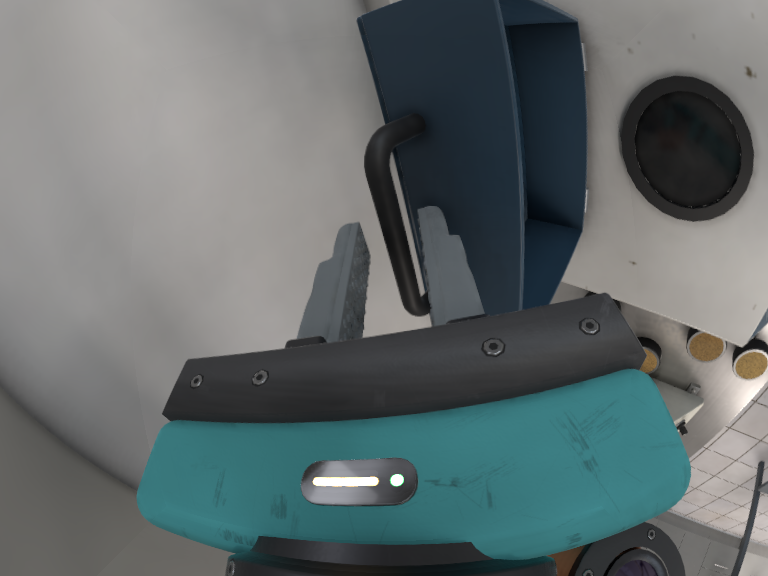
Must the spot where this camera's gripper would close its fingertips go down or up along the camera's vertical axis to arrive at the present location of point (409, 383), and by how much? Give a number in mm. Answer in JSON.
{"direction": "down", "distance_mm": 44}

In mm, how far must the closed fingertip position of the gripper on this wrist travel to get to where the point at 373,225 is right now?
230

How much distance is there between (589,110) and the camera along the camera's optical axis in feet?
0.68

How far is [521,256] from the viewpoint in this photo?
0.14 meters

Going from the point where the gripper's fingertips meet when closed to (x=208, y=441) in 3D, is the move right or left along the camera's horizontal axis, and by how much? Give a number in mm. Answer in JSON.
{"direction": "left", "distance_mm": 41}

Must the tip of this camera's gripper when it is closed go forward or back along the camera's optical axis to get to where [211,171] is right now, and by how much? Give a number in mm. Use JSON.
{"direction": "forward", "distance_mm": 74}

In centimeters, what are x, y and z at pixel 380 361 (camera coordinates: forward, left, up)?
(6.3, 0.1, -1.5)

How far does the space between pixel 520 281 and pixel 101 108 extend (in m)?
0.29

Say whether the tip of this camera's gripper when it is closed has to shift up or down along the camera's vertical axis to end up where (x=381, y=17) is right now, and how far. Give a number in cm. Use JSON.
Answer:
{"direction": "up", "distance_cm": 8.5}

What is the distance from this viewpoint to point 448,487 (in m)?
0.04

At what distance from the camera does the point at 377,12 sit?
0.10 meters

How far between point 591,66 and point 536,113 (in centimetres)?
6.9

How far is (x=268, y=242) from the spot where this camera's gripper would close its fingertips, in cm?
17.5

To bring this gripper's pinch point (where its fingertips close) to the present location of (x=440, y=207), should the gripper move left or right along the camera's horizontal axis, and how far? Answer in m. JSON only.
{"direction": "right", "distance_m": 0.023}

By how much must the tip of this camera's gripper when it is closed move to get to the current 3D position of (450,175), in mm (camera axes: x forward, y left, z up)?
(-17, -25, 23)

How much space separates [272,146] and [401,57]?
18.5 cm

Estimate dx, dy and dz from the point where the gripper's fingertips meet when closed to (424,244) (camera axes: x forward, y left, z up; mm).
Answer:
(-33, -11, -10)

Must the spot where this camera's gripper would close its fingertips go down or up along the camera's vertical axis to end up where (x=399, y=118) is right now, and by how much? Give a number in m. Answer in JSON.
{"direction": "up", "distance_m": 0.050}

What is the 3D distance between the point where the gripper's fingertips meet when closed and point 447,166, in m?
0.04

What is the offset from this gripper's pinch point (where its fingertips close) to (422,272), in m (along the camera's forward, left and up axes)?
(0.041, -0.019, -0.017)
